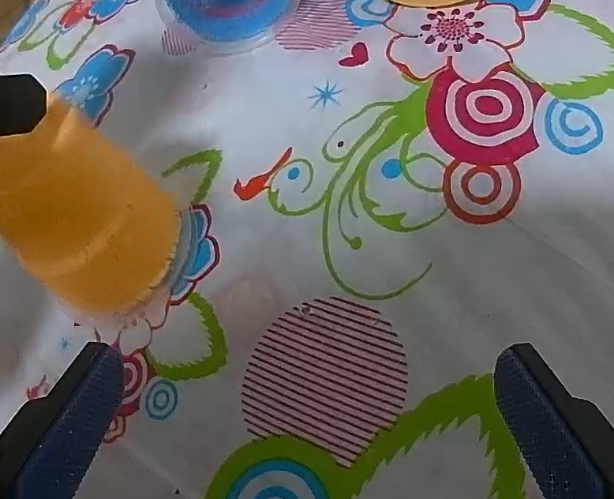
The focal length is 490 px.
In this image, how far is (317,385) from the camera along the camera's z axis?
0.533 ft

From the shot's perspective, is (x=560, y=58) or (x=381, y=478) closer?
(x=381, y=478)

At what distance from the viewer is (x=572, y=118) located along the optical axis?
6.65 inches

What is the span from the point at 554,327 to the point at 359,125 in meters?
0.115

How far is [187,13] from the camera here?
0.788 feet

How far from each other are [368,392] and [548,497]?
0.265ft

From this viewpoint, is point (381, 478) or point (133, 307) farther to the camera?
point (133, 307)

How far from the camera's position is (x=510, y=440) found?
133 millimetres

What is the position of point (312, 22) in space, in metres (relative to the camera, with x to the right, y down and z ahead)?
(0.003, -0.123, 0.244)

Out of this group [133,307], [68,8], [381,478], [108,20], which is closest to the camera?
[381,478]

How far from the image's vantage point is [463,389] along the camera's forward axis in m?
0.145

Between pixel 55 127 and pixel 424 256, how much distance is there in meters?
0.137

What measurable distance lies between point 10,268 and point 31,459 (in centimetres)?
21.9

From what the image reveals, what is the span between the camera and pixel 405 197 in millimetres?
181

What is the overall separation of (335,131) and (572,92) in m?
0.105

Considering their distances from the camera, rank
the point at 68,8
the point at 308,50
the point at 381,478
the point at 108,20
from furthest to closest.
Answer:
1. the point at 68,8
2. the point at 108,20
3. the point at 308,50
4. the point at 381,478

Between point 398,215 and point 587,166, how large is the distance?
0.249ft

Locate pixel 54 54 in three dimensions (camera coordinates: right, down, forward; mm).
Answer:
(-215, -162, 347)

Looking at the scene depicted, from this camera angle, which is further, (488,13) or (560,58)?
(488,13)

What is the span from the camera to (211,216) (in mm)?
209

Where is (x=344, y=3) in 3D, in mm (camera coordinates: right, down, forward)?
(21, -134, 241)

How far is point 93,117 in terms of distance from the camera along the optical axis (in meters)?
0.278

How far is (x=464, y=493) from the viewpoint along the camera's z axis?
0.131 metres
